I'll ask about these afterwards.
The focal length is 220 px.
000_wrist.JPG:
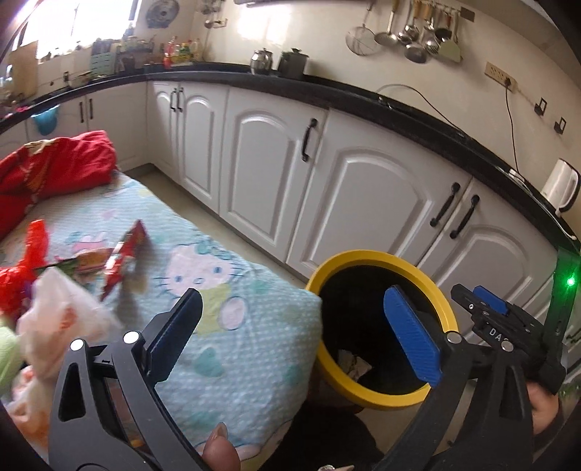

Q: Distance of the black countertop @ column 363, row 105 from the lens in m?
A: Its depth is about 0.440 metres.
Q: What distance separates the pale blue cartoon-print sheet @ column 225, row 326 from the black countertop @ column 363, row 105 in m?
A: Roughly 0.511 metres.
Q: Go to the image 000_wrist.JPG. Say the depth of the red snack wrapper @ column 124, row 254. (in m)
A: It's about 0.190 metres away.
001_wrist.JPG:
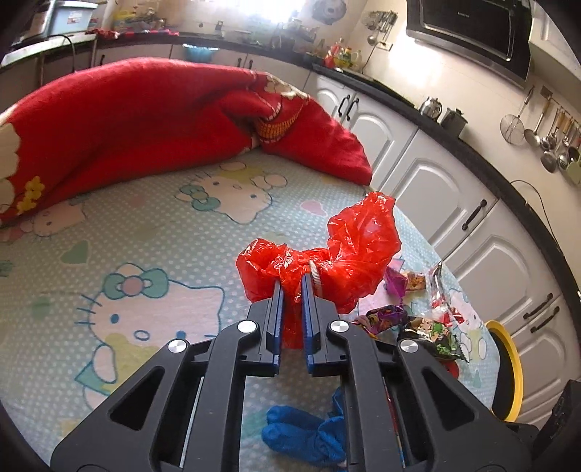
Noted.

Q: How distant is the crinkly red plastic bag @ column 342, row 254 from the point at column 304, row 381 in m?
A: Close to 0.091 metres.
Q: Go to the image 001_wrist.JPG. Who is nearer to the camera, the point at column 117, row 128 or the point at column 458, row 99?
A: Going with the point at column 117, row 128.
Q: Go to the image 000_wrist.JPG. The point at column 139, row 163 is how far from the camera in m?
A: It's about 1.240 metres away.
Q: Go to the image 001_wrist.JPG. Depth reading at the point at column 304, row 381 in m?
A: 0.127 metres.
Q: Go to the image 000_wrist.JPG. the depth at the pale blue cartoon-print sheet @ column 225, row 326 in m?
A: It's roughly 0.185 metres from the lens.
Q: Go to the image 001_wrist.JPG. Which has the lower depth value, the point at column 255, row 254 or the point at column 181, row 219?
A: The point at column 255, row 254 is closer to the camera.
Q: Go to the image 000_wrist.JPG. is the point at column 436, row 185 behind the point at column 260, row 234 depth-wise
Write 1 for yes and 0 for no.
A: 0
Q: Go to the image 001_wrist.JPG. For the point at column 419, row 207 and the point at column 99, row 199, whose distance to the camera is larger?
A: The point at column 419, row 207 is farther.
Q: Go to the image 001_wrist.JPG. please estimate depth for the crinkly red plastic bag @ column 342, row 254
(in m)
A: Depth: 0.146 metres.
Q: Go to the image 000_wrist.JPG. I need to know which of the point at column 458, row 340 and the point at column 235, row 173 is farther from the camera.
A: The point at column 235, row 173 is farther.
